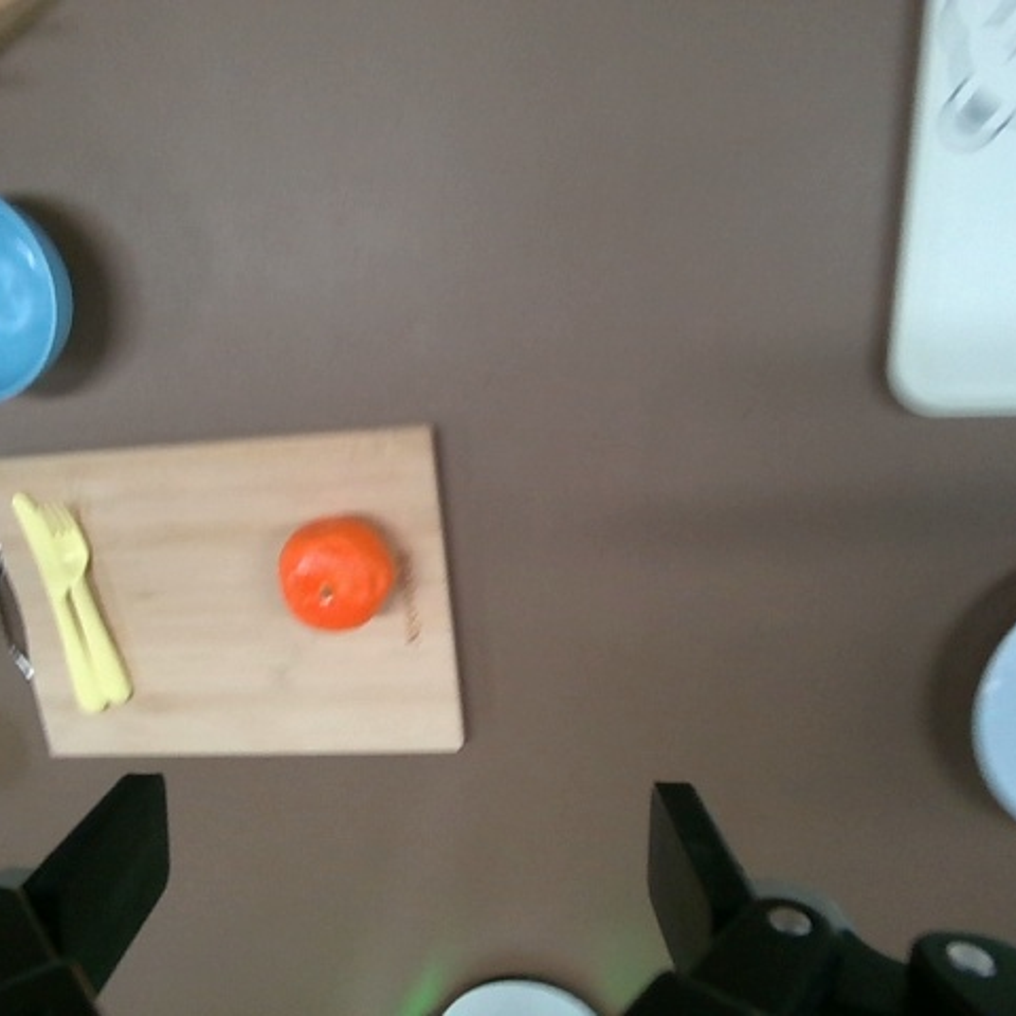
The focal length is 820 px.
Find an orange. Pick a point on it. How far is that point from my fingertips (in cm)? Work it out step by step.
Where the fingertips would meet: pixel (410, 827), depth ≈ 16.4 cm
Orange: pixel (335, 566), depth ≈ 51.8 cm
Forward = object depth − fingertip depth = 51.8 − 16.4 = 35.4 cm
Right of the fingertips ≈ -6.9 cm
Down from the fingertips ≈ -3.1 cm
Total distance = √(forward² + right² + down²) = √(35.4² + (-6.9)² + (-3.1)²) = 36.2 cm
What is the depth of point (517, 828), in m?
0.630
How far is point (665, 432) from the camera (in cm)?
53.6
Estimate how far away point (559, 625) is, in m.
0.581
